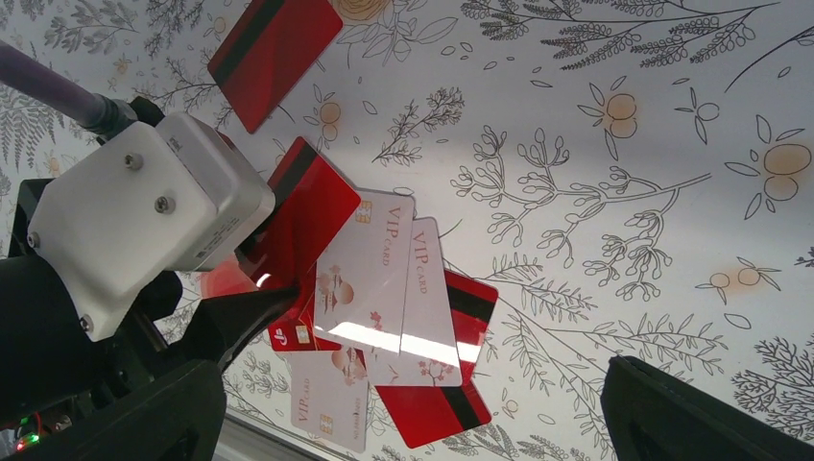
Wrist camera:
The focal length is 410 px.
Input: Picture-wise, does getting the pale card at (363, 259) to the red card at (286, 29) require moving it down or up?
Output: up
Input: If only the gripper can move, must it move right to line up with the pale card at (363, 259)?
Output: no
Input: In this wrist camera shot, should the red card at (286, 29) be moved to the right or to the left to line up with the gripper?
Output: right
